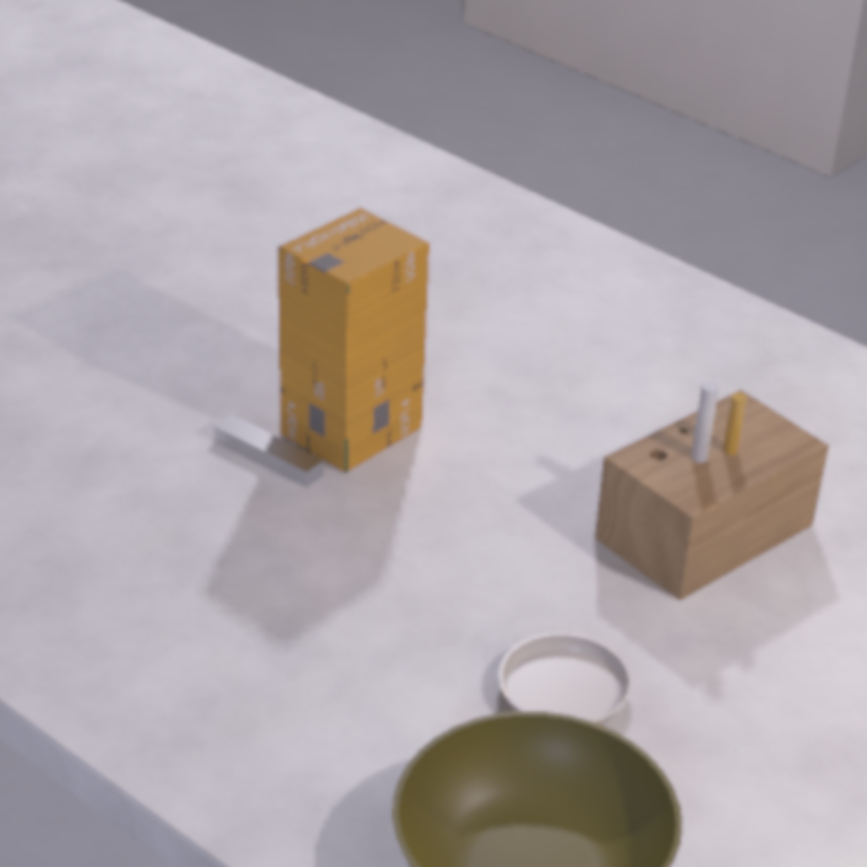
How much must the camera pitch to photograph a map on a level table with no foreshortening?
about 54°
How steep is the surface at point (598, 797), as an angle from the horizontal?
about 39°
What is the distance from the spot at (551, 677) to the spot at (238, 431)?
about 0.262 meters
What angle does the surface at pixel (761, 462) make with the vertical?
about 90°
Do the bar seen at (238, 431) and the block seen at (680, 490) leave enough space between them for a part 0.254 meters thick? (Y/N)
N
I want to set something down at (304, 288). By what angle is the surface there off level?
about 90°
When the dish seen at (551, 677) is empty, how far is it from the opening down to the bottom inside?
about 0.008 meters
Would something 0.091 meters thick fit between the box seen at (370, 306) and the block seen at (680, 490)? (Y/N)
Y
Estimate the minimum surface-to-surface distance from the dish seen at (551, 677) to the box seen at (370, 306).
about 0.180 meters
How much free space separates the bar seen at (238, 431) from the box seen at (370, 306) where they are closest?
about 0.009 meters
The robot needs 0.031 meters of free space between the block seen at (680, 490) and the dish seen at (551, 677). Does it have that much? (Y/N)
Y
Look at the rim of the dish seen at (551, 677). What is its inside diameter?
about 0.065 meters
